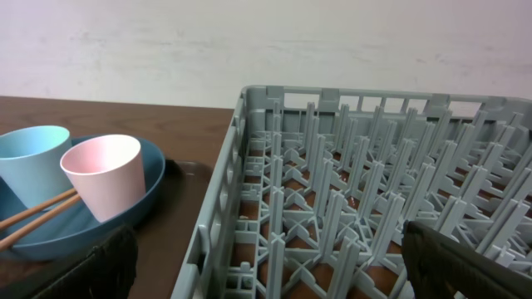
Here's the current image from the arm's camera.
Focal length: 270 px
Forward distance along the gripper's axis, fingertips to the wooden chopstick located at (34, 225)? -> 0.122 m.
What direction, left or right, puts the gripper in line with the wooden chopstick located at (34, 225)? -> Hmm, left.
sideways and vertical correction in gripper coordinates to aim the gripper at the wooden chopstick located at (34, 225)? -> Move the gripper 0.213 m to the left and 0.097 m down.
